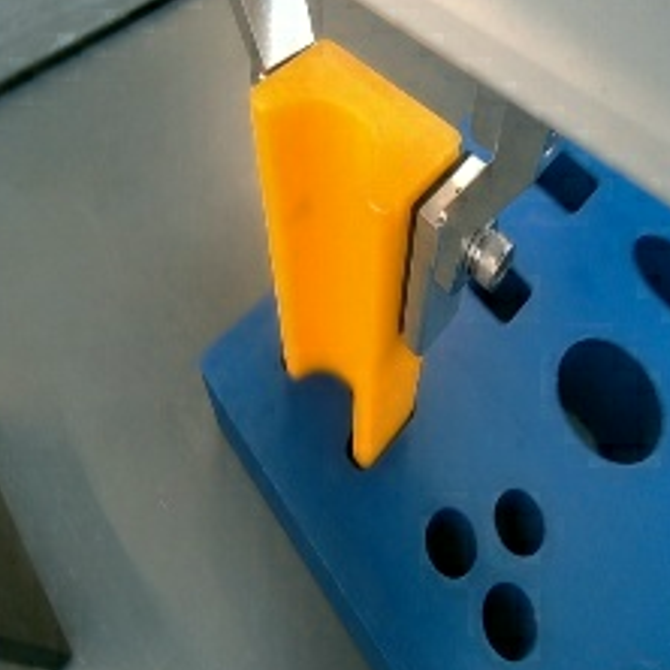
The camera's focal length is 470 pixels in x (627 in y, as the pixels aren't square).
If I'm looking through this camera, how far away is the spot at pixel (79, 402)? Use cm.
approximately 24.1 cm

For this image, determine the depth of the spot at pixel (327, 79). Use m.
approximately 0.124 m

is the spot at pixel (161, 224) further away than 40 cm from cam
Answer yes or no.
no

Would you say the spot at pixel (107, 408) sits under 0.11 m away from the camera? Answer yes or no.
no

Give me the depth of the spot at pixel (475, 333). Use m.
approximately 0.201 m

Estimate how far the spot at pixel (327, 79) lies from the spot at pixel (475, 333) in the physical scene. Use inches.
approximately 4.4 in

